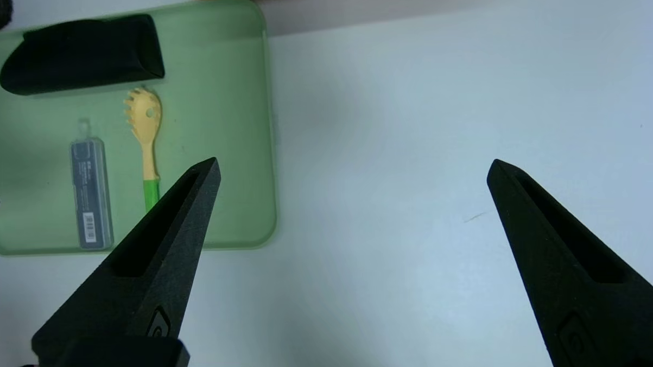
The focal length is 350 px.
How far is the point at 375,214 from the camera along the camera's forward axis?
365mm

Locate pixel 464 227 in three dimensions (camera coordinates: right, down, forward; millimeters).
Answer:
(138, 44, 353)

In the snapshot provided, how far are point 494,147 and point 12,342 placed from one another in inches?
24.43

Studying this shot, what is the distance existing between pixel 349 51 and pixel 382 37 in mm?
35

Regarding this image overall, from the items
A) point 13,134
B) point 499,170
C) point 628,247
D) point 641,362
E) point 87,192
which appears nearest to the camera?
point 641,362

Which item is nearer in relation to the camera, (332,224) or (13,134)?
(332,224)

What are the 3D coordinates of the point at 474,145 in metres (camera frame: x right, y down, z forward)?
(0.146, -0.037, 0.349)

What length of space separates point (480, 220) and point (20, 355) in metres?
0.579

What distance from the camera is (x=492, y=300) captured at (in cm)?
35.3

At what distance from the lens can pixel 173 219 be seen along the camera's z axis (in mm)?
89

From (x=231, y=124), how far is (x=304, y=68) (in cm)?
9.9

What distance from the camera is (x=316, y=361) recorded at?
1.256ft

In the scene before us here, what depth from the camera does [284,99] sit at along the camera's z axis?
373 millimetres

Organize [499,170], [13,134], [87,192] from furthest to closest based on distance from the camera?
[13,134]
[87,192]
[499,170]

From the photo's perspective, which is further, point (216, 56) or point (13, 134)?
point (13, 134)

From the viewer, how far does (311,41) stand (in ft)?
1.204

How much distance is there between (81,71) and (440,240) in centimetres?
41.3

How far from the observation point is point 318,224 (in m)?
0.375

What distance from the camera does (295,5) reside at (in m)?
0.368

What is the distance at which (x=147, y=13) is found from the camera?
1.278 feet

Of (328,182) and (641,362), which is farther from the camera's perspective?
(328,182)

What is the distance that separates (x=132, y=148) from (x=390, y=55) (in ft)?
0.996

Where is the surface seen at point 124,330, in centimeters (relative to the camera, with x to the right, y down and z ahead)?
(-3.5, 2.6, 6.0)
